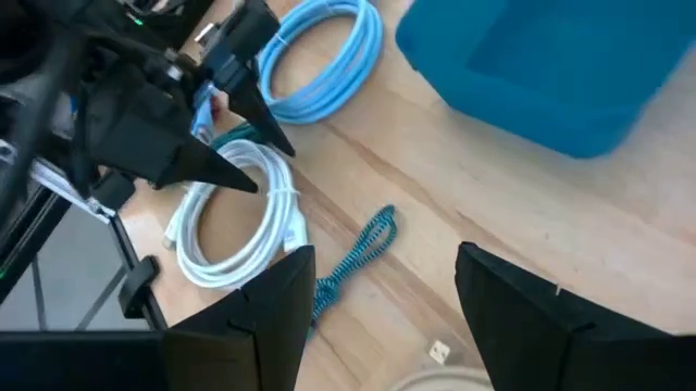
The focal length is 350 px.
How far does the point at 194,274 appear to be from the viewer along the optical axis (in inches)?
11.58

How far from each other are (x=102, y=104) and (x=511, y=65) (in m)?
0.243

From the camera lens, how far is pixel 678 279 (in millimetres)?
159

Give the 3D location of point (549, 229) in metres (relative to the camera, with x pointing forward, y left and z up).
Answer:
(0.190, -0.109, -0.018)

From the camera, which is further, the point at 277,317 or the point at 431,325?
the point at 431,325

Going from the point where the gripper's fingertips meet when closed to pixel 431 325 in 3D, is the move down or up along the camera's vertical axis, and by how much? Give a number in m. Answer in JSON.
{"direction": "down", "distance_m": 0.057}

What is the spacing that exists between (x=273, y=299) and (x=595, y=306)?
0.061 meters

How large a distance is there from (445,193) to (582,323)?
17.0cm

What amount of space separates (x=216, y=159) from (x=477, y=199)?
201mm

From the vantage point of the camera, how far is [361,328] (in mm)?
227

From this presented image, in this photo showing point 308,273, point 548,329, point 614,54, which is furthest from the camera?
point 614,54

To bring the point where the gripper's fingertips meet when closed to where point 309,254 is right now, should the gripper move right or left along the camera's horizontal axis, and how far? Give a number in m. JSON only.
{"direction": "left", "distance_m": 0.021}

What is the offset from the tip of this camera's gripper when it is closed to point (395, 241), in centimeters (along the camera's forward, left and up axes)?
(12.4, -2.1, -1.1)

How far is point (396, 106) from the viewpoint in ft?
0.869

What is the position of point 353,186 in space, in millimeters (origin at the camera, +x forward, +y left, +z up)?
(263, -5, 8)

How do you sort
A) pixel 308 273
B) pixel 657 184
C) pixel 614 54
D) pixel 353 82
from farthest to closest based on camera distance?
pixel 353 82 > pixel 614 54 > pixel 657 184 > pixel 308 273

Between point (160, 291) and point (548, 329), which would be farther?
point (160, 291)

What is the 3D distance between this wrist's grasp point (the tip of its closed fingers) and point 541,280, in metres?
0.045

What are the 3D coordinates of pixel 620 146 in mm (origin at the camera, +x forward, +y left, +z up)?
(185, -144, 27)

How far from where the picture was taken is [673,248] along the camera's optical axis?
16.3 cm

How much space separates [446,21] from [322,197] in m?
0.149

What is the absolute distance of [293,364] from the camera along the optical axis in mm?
81

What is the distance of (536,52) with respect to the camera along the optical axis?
0.222 m

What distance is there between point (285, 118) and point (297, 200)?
7.7 centimetres

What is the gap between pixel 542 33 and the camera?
223mm

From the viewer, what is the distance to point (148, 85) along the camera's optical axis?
0.189m

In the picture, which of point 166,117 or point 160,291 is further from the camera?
point 160,291
